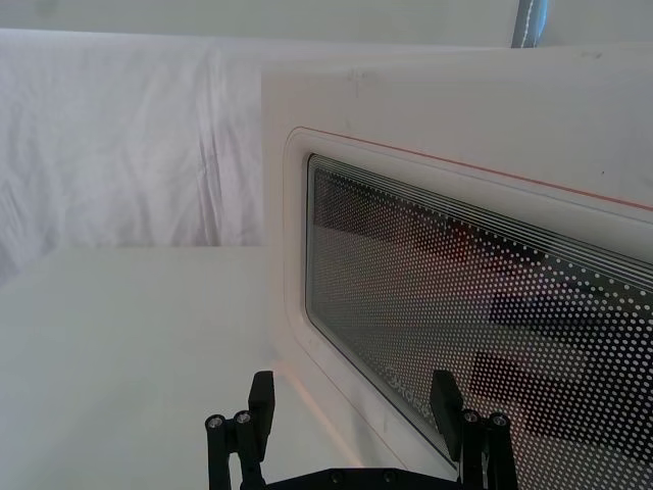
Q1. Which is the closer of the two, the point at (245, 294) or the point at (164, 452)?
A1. point at (164, 452)

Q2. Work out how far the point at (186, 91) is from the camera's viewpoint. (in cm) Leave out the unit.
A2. 61.2

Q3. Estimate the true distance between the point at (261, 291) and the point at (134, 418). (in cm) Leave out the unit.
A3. 21.6

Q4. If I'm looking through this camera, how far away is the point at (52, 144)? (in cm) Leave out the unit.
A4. 61.8

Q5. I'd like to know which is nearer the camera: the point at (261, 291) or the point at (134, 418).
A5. point at (134, 418)

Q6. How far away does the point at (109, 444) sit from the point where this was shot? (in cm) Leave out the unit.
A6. 29.6

